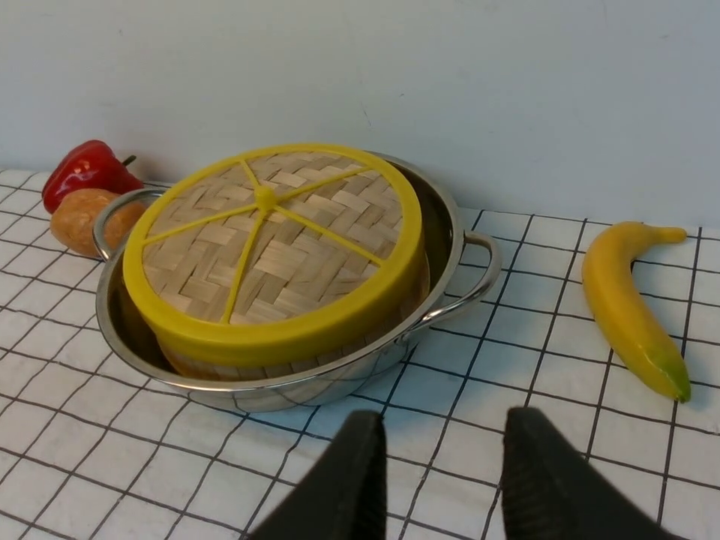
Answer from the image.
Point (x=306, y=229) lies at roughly 19 inches from the camera.
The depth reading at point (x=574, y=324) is 20 inches.
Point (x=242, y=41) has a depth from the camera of 24 inches.
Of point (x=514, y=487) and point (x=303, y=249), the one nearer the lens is point (x=514, y=487).
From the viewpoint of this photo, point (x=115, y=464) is 20 inches away.
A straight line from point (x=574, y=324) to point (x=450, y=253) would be 5 inches long.
